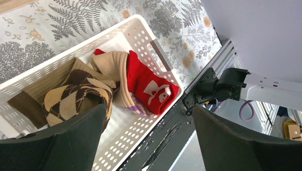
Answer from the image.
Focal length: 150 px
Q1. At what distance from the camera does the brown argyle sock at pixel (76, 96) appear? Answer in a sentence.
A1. It's roughly 8.5 inches from the lens.

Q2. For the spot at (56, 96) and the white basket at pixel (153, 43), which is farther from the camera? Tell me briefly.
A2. The white basket at pixel (153, 43), by depth.

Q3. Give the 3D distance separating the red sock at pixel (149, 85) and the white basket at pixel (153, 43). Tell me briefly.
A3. 3.9 inches

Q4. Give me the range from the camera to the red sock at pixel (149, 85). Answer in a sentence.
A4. That's 14.4 inches.

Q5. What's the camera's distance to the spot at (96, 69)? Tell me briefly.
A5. Close to 12.9 inches.

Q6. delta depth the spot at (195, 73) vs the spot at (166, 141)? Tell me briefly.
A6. Approximately 3.7 inches.

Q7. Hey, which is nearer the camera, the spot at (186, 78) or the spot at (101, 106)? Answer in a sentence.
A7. That's the spot at (101, 106).

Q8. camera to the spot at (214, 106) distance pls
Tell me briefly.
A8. Somewhere near 22.7 inches.

